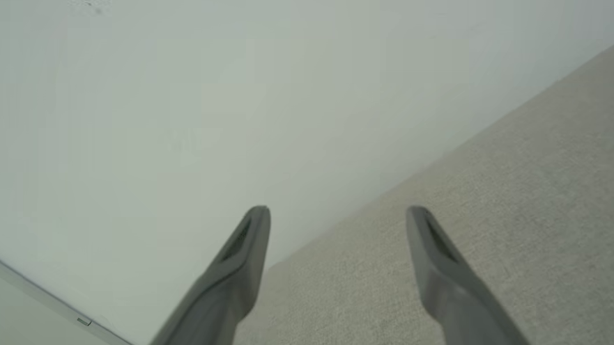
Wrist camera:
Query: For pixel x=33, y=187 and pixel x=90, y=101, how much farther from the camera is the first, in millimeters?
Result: 114 mm.
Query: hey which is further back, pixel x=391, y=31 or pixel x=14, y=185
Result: Pixel x=14, y=185.
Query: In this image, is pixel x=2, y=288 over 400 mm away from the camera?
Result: Yes.
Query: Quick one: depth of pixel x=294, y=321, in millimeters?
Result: 370 mm.
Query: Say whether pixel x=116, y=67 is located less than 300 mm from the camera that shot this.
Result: No.
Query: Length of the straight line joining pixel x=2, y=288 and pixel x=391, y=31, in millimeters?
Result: 1128 mm.
